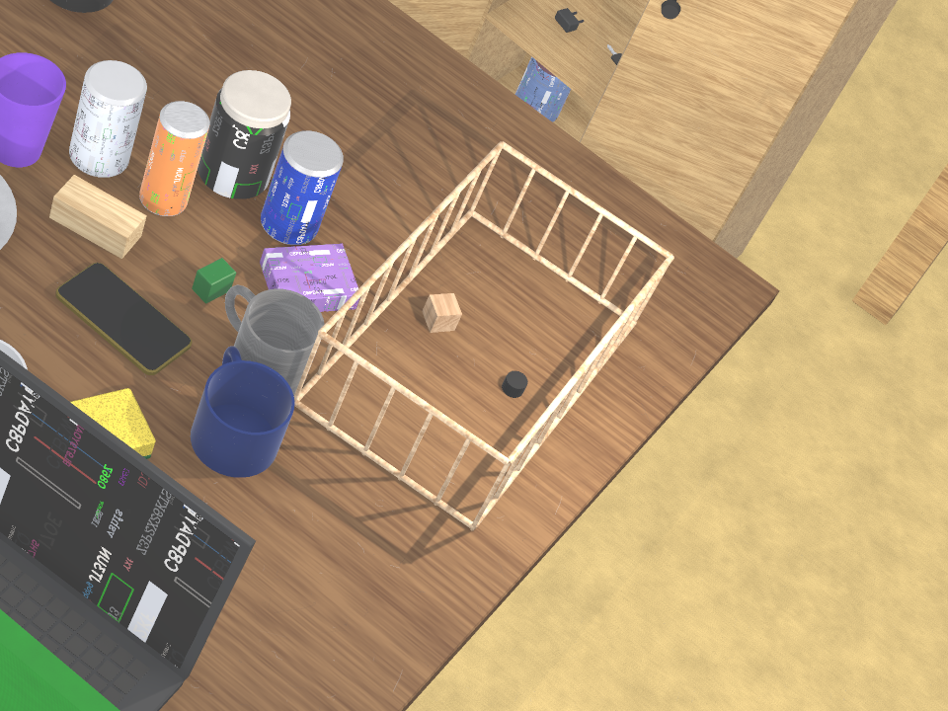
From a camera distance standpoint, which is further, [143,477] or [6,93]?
[6,93]

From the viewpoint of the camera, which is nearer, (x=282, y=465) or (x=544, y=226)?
(x=282, y=465)

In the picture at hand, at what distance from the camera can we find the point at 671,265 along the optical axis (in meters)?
2.414

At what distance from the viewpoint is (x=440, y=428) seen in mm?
2163

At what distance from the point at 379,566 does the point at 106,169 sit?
0.547 m

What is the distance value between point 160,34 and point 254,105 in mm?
272

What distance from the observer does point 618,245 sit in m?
2.408

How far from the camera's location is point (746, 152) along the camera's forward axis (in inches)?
117.59

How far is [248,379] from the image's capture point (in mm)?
2064

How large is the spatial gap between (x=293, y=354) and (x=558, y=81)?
1409 millimetres

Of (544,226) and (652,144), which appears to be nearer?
(544,226)

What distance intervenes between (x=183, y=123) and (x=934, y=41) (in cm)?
218.1

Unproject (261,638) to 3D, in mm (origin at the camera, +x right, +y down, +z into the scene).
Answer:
(-203, 270, 1944)

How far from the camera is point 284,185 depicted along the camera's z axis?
7.182ft

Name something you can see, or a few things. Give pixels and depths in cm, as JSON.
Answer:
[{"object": "mug", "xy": [241, 417], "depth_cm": 208.9}, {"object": "block", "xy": [441, 312], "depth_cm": 222.2}]

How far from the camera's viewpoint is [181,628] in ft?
6.064

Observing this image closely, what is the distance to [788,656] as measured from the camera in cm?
292.9

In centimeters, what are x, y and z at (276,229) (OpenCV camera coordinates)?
(-21.7, -13.8, 223.8)
